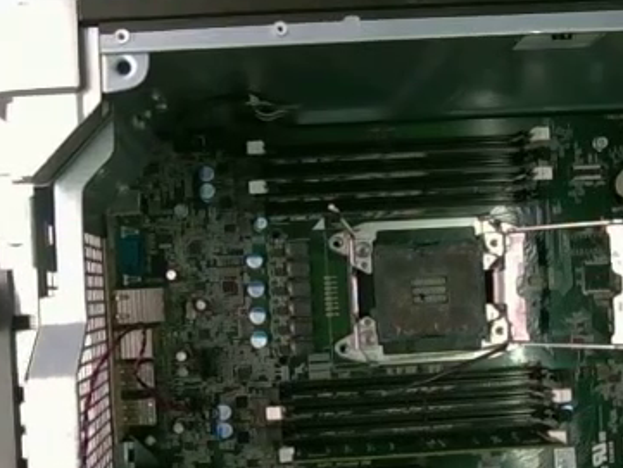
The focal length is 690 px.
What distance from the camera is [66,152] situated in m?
0.22

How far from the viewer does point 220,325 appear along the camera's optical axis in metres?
0.36

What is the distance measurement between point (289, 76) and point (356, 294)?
0.13 m

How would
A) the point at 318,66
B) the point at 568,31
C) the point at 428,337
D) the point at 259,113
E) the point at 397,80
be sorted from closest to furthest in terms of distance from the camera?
1. the point at 568,31
2. the point at 318,66
3. the point at 397,80
4. the point at 259,113
5. the point at 428,337

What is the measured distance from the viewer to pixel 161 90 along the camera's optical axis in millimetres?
287

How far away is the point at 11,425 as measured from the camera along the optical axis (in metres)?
0.36

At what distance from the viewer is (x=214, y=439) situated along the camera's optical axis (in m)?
0.35

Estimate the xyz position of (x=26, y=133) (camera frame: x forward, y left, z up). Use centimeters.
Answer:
(21.2, 9.0, 3.2)

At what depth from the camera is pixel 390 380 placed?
36.1 centimetres

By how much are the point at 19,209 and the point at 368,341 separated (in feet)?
0.65

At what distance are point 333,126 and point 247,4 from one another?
0.16 metres

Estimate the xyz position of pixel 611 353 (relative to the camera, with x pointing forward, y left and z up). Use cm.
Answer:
(37.4, -16.1, -6.4)

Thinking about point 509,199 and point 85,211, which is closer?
point 85,211

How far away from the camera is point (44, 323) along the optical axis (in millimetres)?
218

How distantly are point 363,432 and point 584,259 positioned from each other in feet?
0.50

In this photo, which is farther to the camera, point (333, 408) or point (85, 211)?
point (333, 408)

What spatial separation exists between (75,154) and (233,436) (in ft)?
0.61

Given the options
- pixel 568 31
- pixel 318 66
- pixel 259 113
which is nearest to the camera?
pixel 568 31

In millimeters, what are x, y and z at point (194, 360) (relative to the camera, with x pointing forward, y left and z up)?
(353, 62, -66)

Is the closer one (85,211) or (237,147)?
(85,211)

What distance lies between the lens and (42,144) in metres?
0.21

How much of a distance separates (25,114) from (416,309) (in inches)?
8.83

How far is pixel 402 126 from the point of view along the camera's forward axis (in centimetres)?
37.3
